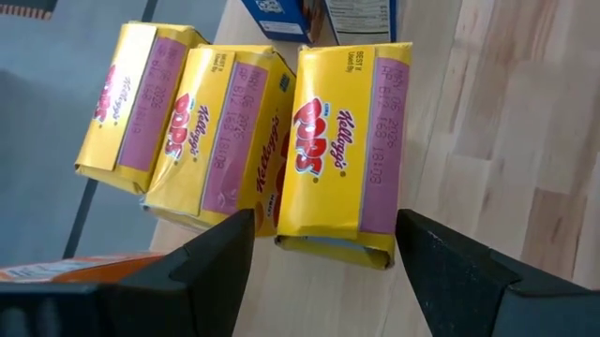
The TCP must translate sideways to align with the yellow cereal box @ x=124, y=137, by 8.1 cm to the left.
Moving straight along its axis, the tool tip reaches the level of the yellow cereal box @ x=124, y=137 after 2.1 cm.
